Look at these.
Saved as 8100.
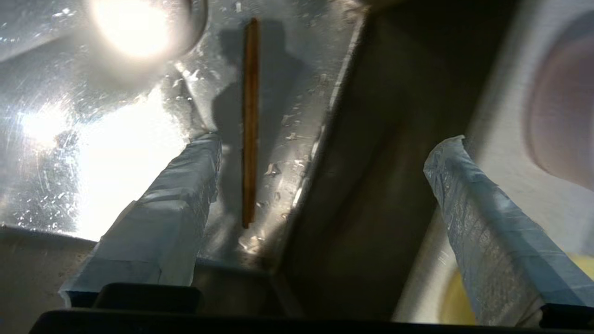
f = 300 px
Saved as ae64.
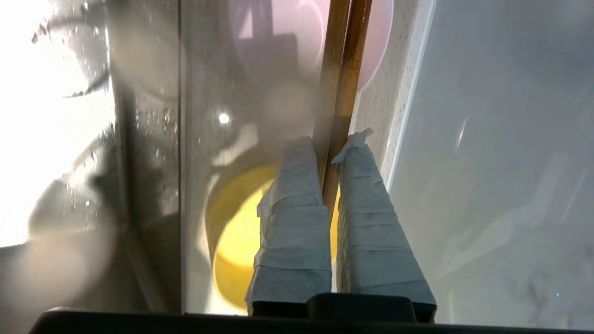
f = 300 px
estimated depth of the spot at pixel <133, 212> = 40.8cm
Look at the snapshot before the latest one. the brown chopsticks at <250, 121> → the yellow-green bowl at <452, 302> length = 27.0cm
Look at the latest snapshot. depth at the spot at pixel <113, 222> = 40.4cm
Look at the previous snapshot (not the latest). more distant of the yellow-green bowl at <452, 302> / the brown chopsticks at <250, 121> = the brown chopsticks
